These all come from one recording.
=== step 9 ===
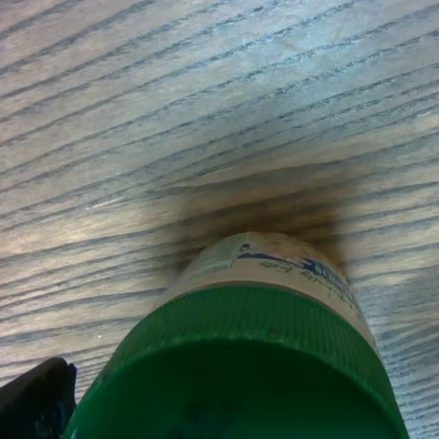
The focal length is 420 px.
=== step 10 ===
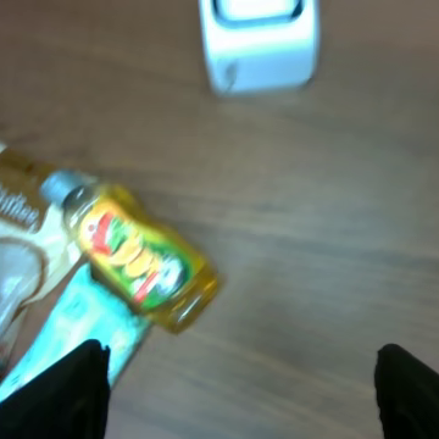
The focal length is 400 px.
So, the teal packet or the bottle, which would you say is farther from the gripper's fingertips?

teal packet

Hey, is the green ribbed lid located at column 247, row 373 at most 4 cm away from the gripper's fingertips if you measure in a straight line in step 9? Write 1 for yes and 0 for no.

1

